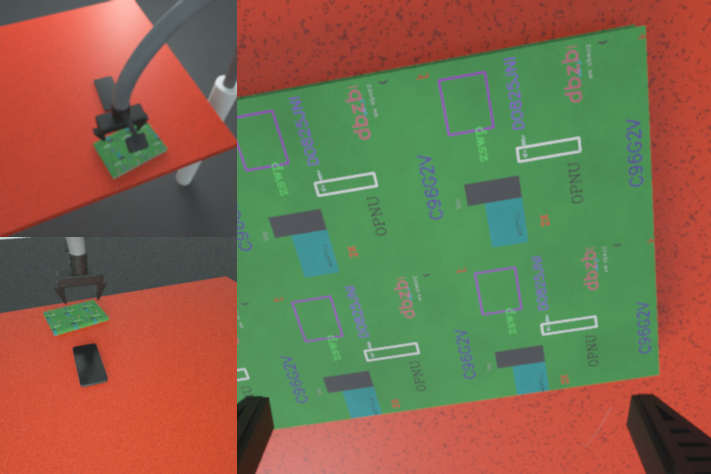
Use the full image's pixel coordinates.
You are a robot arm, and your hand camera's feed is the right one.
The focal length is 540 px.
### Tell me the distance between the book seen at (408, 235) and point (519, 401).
9.5 cm

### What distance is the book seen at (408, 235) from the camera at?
19.1 cm

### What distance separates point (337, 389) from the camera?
21.7 cm

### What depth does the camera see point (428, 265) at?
19.6 cm

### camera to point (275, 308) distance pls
20.2 cm

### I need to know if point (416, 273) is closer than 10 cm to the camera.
no

